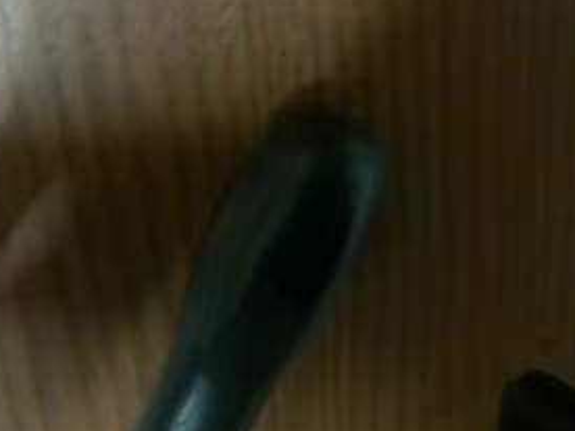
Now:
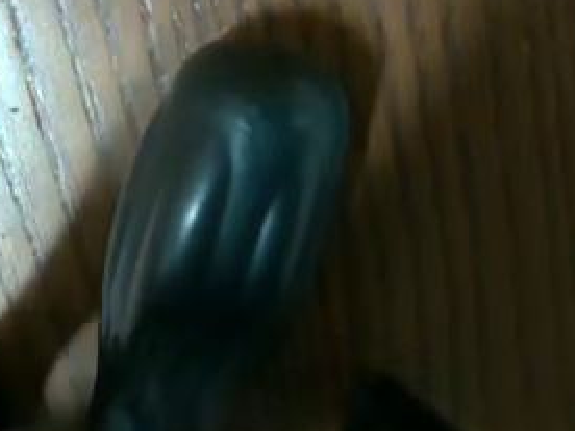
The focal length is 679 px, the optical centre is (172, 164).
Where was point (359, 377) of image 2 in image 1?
on the gripper
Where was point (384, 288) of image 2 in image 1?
[374, 283]
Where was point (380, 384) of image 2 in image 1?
on the gripper
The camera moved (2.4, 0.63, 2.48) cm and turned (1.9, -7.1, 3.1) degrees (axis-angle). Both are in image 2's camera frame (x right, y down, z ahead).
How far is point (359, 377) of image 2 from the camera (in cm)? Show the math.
Same point in image 1: it moves with the camera, so can't triangulate
Depth: about 9.6 cm
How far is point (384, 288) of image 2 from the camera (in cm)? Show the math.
Same point in image 1: (374, 283)
Lens distortion: small
Without the rotation = (374, 283) rotated by (-1.9, 7.1, -3.1) degrees = (478, 298)
Disparity in x = 478 - 384 = 94 px
Pixels from centre = 478 - 172 = 306 px
Depth = (focal length * move right - pixels from centre * move ahead) / disparity = (679 * 2.4 - 306 * 2.48) / 94 = (1629.6 - 758.88) / 94 = 870.72 / 94 = 9.3 cm
